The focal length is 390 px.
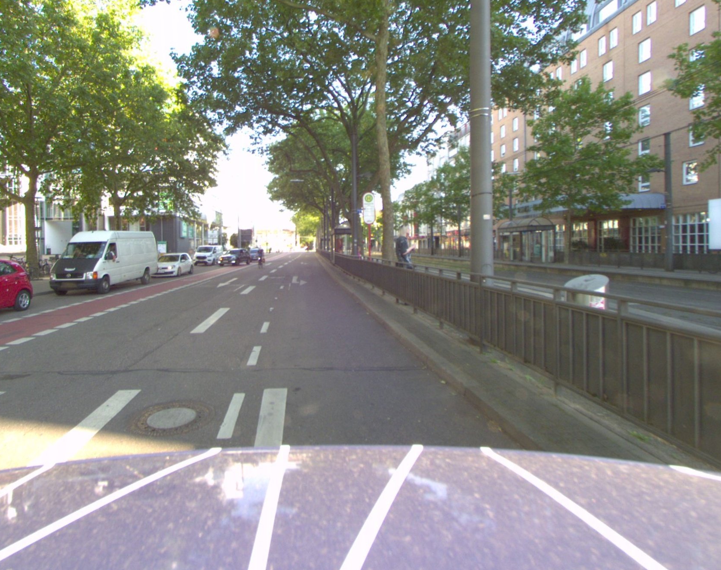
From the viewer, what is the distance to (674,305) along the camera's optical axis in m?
12.4

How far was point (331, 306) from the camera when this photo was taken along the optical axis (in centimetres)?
1077

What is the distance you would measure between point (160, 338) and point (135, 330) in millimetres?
1202

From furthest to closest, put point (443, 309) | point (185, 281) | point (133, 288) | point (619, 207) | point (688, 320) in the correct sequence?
point (619, 207)
point (185, 281)
point (133, 288)
point (688, 320)
point (443, 309)

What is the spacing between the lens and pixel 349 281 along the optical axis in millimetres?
16283

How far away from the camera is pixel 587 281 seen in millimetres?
19620

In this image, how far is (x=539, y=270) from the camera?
25.0 meters

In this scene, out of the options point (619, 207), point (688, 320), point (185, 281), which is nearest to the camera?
point (688, 320)

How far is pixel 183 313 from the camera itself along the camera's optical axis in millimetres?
9747

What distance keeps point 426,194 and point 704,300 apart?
37577 millimetres

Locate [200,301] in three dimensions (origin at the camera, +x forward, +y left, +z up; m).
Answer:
(11.83, 5.19, -0.56)

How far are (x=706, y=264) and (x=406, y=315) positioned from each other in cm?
1696

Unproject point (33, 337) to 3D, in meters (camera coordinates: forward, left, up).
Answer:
(6.94, 6.67, -1.10)

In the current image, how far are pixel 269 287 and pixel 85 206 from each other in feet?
88.2

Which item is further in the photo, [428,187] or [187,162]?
[428,187]

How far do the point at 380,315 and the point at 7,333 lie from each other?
806cm

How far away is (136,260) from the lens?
1587 cm

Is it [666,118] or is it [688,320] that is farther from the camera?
[666,118]

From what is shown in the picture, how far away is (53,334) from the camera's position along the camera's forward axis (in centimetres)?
717

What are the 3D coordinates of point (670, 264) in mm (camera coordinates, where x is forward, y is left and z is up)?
(20559, -13390, 1075)

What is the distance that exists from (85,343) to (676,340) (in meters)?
7.93

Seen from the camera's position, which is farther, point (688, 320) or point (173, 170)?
point (173, 170)

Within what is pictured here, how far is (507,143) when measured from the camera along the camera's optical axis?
5889 cm
